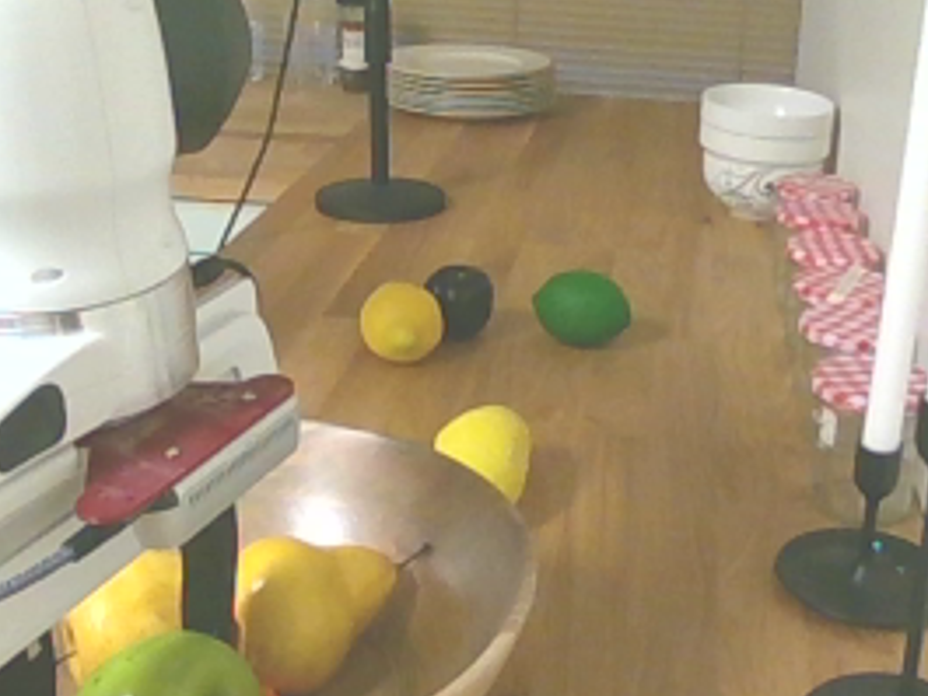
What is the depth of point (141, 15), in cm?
45.5
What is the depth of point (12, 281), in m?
0.46
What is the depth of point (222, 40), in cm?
56.5
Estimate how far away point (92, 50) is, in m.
0.44
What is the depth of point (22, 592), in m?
0.48
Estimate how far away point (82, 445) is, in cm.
49.5
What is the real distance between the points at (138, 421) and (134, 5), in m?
0.15
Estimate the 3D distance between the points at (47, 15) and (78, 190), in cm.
5.8
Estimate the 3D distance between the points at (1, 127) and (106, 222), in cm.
4.7
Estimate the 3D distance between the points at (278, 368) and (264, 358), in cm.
1.3
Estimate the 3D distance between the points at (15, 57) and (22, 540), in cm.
17.2
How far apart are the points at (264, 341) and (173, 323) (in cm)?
9.6
